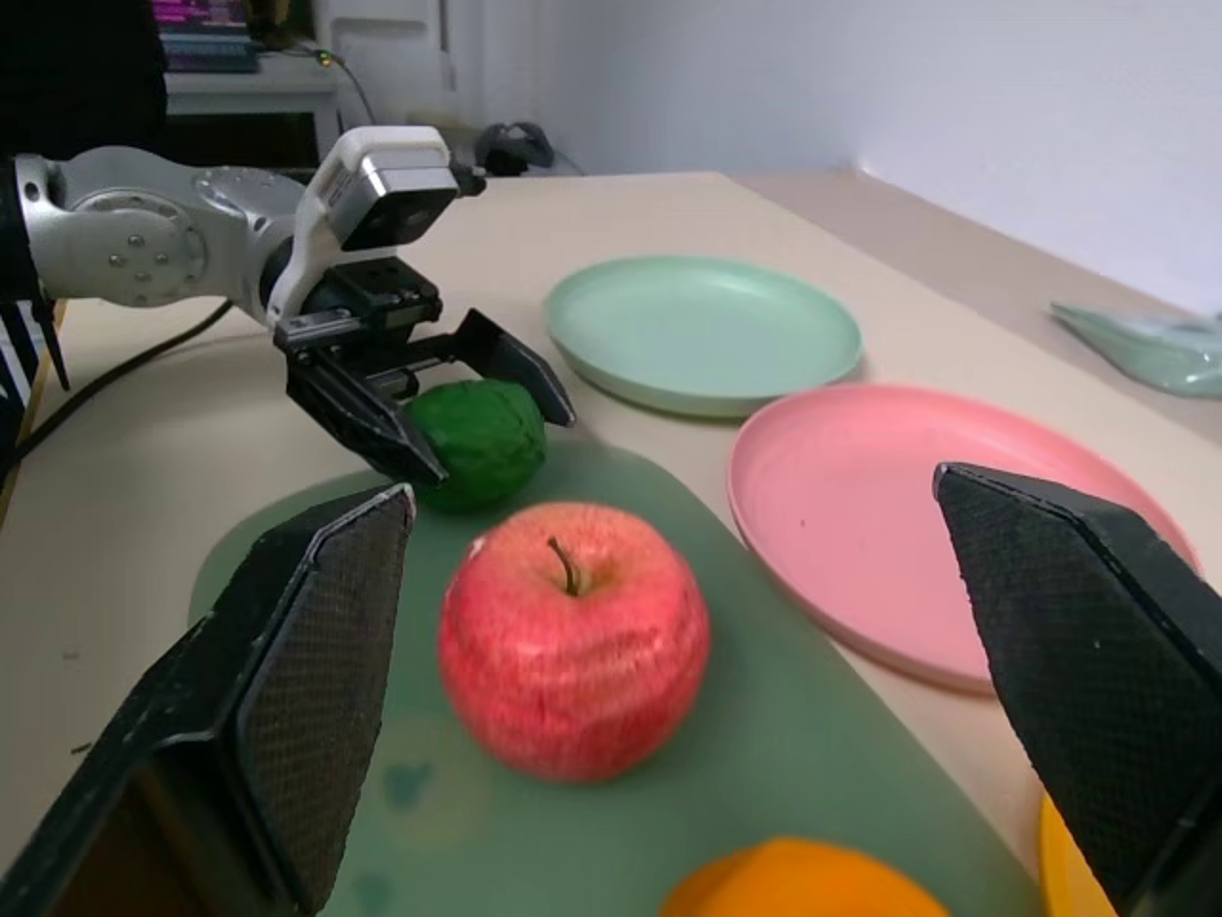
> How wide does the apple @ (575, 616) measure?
Best guess: 7cm.
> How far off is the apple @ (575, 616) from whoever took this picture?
Its depth is about 20cm.
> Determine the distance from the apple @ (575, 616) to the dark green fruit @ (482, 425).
Straight line: 12cm.
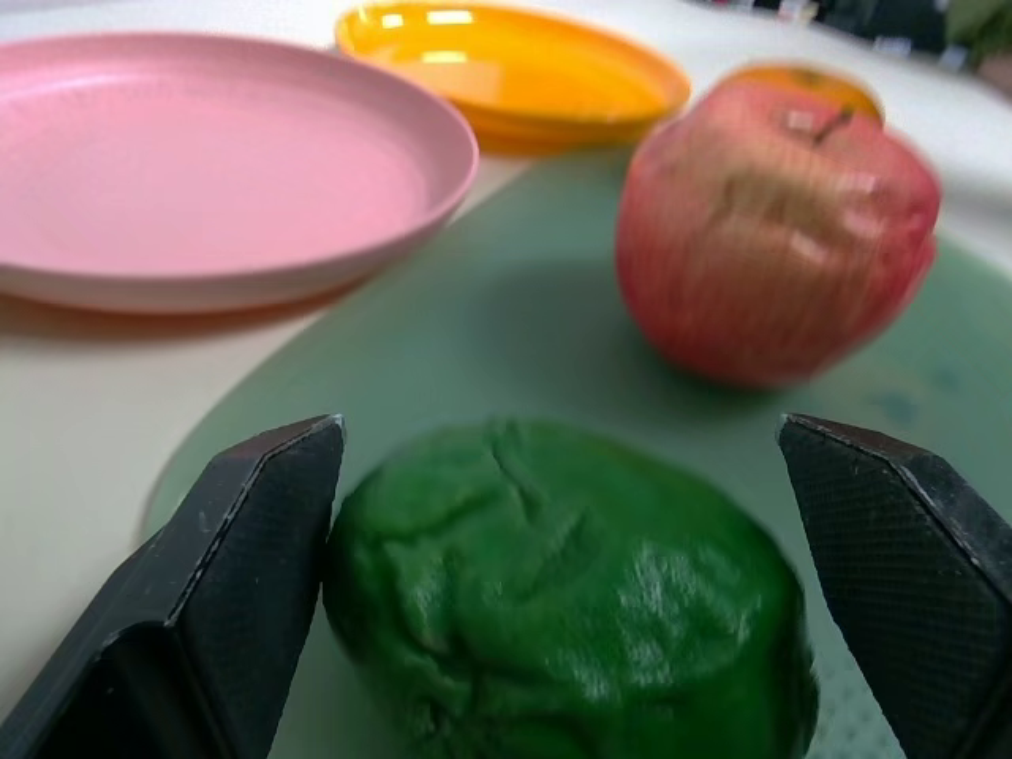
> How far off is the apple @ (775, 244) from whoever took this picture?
Its depth is about 13cm.
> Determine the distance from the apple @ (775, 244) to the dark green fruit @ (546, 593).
Straight line: 10cm.
